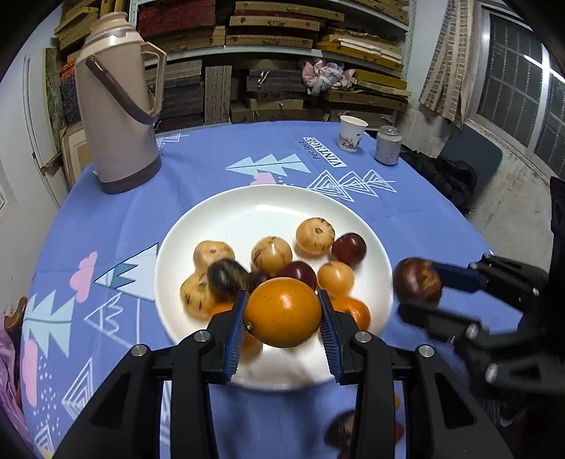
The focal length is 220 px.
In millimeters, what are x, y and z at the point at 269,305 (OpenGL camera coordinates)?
(-6, -29, -94)

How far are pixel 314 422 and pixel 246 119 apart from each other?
57.35 inches

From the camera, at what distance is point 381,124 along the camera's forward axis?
1367 mm

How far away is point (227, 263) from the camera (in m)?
0.179

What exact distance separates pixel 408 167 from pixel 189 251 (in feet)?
1.817

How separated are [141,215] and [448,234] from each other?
547mm

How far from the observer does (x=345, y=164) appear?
1.499ft

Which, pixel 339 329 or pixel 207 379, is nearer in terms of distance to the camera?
pixel 207 379

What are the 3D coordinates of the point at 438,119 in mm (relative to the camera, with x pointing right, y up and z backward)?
(1132, 881, -1104)

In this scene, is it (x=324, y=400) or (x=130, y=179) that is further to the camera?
(x=130, y=179)

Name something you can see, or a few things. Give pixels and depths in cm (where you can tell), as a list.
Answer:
- orange fruit (283, 313): 9.2 cm
- tall beige thermos (117, 109)
- can (387, 145): 44.5 cm
- white plate (268, 205): 30.4 cm
- paper cup (351, 134): 47.6 cm

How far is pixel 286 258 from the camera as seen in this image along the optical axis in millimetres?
221

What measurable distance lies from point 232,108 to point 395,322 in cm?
149.8

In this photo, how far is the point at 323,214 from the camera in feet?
0.977

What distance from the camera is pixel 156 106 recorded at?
12.59 inches

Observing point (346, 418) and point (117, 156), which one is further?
point (117, 156)

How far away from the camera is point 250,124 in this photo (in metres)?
0.595

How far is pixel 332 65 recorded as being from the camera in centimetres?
105.8
